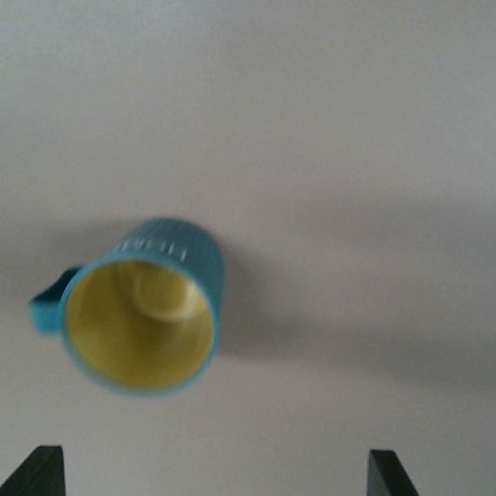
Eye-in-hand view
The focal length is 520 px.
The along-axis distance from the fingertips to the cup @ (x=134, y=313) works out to 20.0 cm.
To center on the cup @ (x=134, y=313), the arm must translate left.
